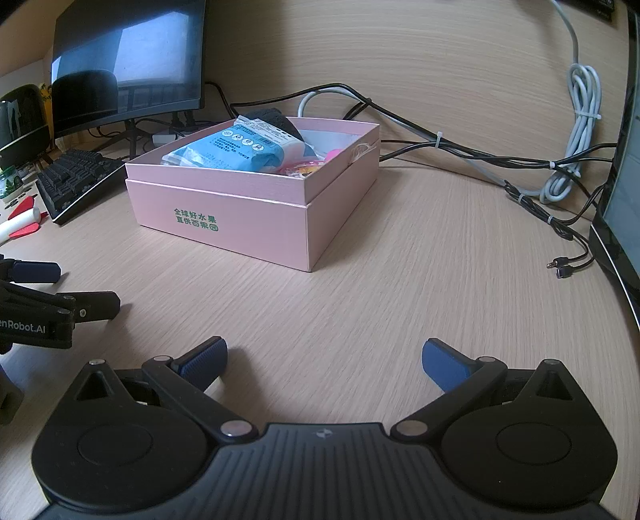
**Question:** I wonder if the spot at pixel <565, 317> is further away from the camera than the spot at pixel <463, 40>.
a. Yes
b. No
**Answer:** b. No

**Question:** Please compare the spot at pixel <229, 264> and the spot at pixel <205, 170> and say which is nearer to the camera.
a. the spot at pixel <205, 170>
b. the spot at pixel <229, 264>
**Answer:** a. the spot at pixel <205, 170>

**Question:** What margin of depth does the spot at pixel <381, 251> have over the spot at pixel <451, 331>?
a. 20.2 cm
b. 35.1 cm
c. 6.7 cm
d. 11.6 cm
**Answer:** c. 6.7 cm

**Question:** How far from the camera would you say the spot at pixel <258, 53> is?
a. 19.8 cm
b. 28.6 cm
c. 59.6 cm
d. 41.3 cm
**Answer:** d. 41.3 cm

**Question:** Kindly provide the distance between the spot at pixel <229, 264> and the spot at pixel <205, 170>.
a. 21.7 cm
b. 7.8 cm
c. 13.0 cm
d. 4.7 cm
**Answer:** b. 7.8 cm

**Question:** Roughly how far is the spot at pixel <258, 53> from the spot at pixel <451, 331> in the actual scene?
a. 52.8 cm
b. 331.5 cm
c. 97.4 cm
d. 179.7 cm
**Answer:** a. 52.8 cm

